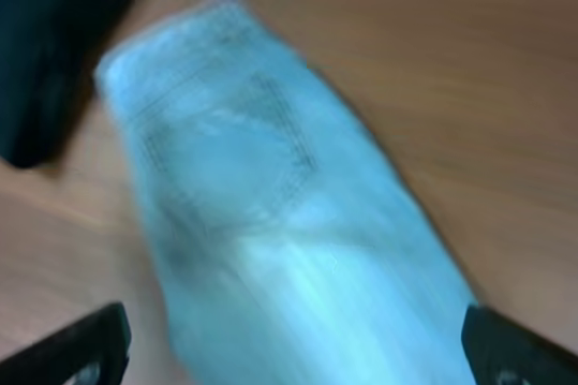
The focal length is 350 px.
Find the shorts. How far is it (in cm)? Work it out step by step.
Position in the image: (275, 215)
Opposite edges: (151, 249), (398, 178)
Apparent span = √((398 − 151)² + (249 − 178)²) = 257 px
Real span ≈ 22.4 cm
Distance = focal length × real span / apparent span = 350 × 22.4 / 257 = 30.5 cm
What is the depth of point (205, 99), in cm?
31.6
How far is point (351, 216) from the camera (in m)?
0.296
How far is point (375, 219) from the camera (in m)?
0.295
